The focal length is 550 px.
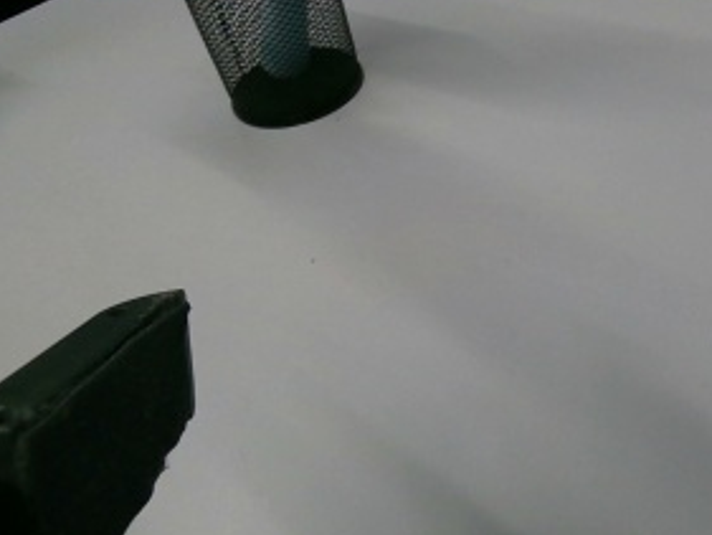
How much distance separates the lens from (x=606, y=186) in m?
0.225

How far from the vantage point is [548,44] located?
0.314 meters

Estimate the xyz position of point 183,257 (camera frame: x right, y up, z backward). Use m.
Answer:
(-0.080, 0.005, -0.266)

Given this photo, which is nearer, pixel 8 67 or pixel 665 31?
pixel 665 31

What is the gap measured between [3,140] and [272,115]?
0.694ft

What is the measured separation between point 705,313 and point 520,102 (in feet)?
0.493

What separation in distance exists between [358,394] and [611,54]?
236 mm

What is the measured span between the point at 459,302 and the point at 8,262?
9.35 inches

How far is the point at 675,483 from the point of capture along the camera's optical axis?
144 millimetres

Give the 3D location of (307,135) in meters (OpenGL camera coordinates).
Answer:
(-0.026, 0.073, -0.310)

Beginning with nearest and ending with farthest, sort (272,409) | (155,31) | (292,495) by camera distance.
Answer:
(292,495)
(272,409)
(155,31)

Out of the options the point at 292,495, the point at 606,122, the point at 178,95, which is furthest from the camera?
the point at 178,95

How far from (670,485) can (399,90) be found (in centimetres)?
24.7

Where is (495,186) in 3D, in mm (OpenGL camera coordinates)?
(63, 36, -243)

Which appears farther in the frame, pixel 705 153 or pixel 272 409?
pixel 705 153

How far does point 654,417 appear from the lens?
157 mm

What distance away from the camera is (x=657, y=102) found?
0.254m

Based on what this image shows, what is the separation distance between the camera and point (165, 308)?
0.271 ft

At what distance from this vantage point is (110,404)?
0.228ft

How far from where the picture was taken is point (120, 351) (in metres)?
0.072

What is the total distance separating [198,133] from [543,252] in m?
0.226

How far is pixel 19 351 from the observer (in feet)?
0.828

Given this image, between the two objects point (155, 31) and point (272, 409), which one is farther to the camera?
point (155, 31)
